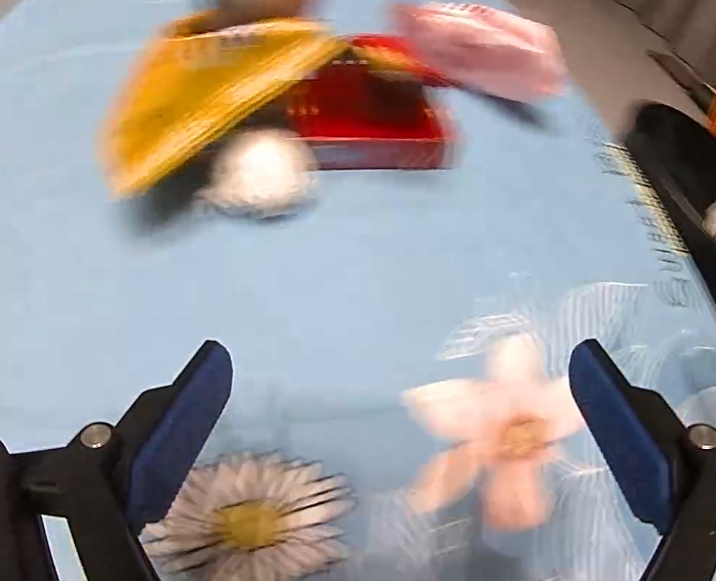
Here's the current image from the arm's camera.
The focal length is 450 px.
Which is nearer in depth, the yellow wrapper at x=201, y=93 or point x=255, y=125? the yellow wrapper at x=201, y=93
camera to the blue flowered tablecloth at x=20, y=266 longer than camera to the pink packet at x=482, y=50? no
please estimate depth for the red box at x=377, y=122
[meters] approximately 0.22 meters
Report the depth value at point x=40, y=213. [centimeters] approximately 19 centimeters
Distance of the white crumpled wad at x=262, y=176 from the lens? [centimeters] approximately 19 centimeters
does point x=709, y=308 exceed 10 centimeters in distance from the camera yes
